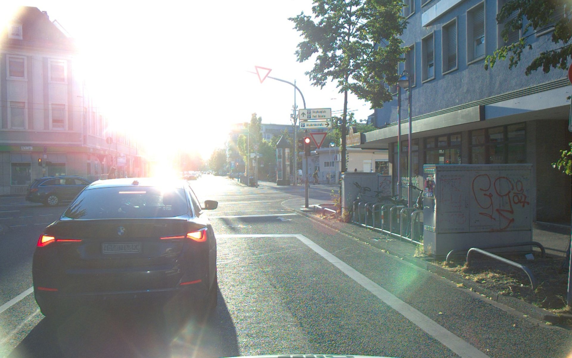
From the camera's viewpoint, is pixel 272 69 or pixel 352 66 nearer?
pixel 352 66

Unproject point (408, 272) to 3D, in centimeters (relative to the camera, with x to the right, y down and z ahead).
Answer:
(191, 148, 778)

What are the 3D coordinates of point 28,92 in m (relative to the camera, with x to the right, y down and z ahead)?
(-20.94, -6.36, 38.44)

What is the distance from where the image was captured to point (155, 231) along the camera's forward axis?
4.53m

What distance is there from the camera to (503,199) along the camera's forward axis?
9.04 m

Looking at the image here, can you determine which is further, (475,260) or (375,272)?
(475,260)

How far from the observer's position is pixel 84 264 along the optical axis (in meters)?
4.43

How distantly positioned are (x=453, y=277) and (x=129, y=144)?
201 ft

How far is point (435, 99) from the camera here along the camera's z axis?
19373mm

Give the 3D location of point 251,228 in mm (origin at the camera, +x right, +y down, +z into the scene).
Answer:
(-1115, 1427, 13637)

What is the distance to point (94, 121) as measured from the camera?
4566 centimetres

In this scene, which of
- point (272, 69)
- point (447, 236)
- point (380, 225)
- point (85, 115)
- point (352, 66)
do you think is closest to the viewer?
point (447, 236)

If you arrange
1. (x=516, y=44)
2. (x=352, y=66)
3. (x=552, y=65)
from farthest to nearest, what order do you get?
(x=352, y=66) → (x=552, y=65) → (x=516, y=44)

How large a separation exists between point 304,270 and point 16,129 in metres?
37.8

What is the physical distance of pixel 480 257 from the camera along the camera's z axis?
873 cm

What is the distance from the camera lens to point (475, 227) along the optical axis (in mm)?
8939

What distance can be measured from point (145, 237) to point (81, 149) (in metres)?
39.1

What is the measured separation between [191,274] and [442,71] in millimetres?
16370

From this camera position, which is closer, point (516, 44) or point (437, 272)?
point (516, 44)

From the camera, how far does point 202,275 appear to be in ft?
15.4

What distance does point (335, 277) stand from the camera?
7244 mm

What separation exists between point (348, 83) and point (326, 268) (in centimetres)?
920

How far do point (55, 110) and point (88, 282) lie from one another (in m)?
40.0
